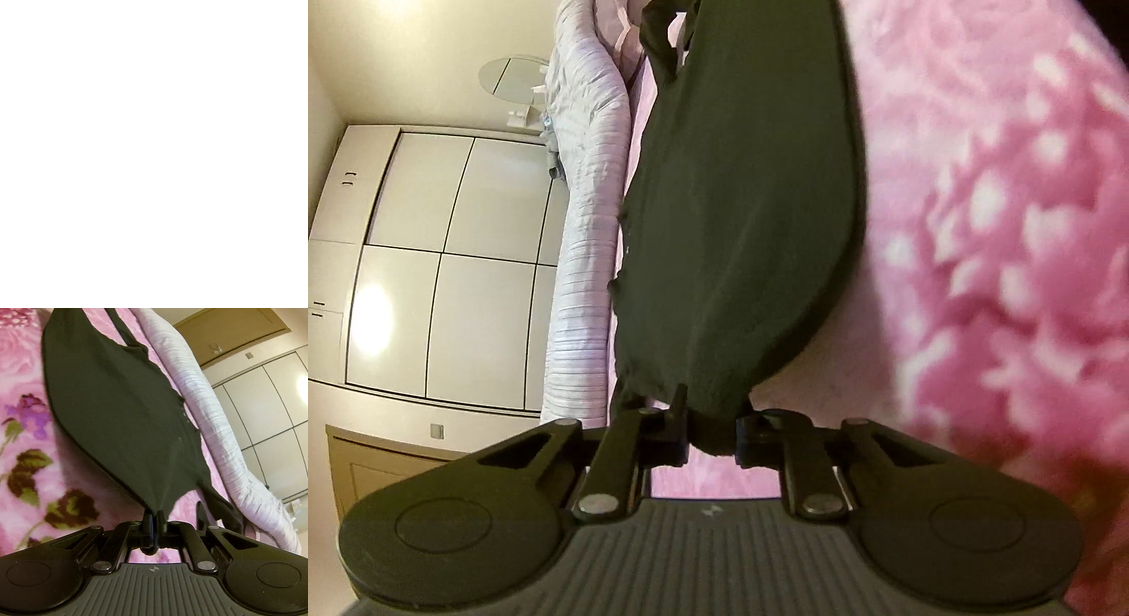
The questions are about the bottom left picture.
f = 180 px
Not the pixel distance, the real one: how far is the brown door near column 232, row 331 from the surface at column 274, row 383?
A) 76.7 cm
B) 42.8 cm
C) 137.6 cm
A

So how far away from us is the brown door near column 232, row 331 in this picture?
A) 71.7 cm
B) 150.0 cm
B

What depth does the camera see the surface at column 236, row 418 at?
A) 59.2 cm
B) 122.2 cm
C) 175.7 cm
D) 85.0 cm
C

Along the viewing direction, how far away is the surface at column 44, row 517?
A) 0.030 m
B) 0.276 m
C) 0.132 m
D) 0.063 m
C

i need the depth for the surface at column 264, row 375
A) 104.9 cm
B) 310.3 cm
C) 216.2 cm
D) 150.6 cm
D

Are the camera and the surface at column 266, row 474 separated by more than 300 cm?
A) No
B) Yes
A

